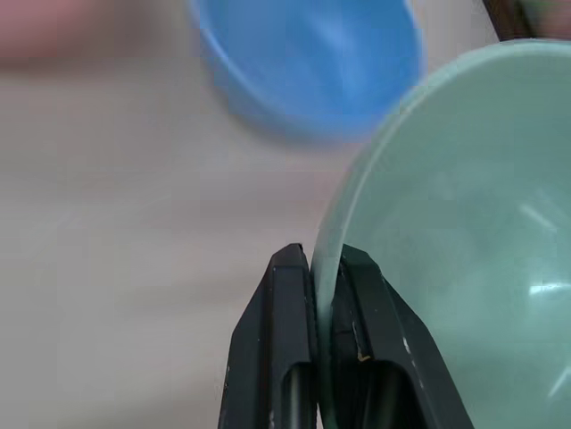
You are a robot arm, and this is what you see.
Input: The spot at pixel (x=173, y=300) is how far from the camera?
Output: Somewhere near 172 millimetres.
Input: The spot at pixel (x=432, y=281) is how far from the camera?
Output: Somewhere near 123 millimetres.
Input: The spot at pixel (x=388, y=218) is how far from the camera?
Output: Somewhere near 113 millimetres.
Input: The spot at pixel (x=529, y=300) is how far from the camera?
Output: Somewhere near 132 millimetres.
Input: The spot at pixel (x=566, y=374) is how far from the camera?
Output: Somewhere near 132 millimetres.
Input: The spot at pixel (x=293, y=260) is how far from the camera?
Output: Somewhere near 76 millimetres.
